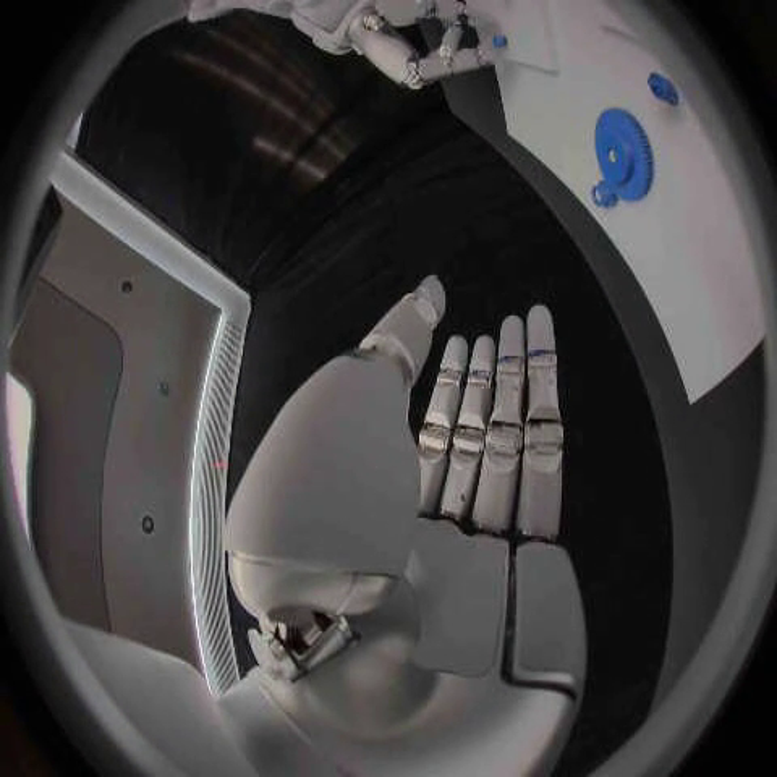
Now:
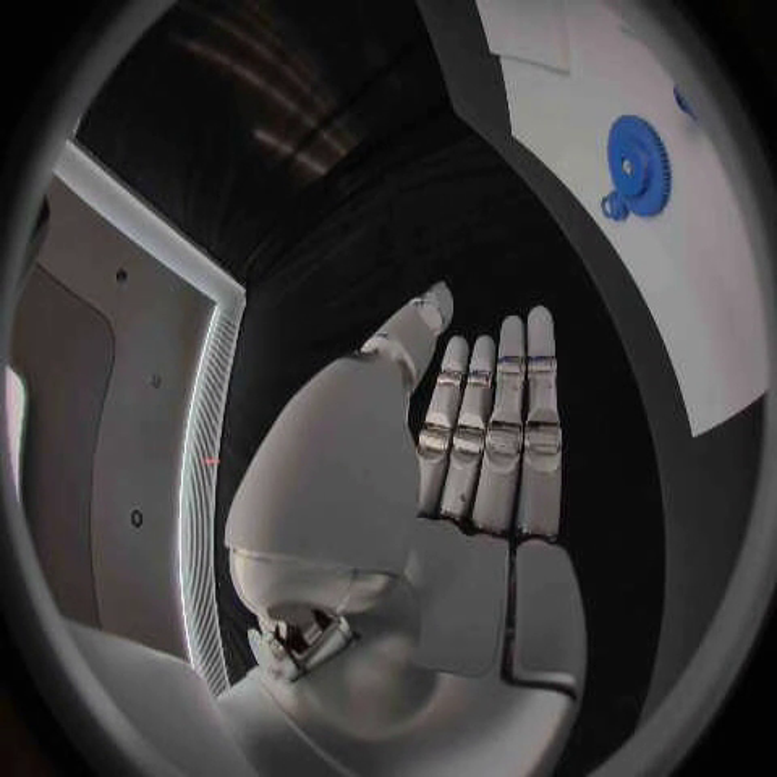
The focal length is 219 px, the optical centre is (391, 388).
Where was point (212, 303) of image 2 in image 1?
[218, 310]
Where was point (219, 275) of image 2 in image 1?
[223, 283]
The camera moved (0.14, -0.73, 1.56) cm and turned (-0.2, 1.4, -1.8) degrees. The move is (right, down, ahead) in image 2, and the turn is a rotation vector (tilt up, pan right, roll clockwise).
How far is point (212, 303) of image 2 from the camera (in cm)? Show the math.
Same point in image 1: (218, 310)
Lens distortion: too large to triangulate
Depth: about 126.6 cm
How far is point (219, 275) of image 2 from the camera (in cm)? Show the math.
Same point in image 1: (223, 283)
Lens distortion: too large to triangulate
Depth: about 127.8 cm
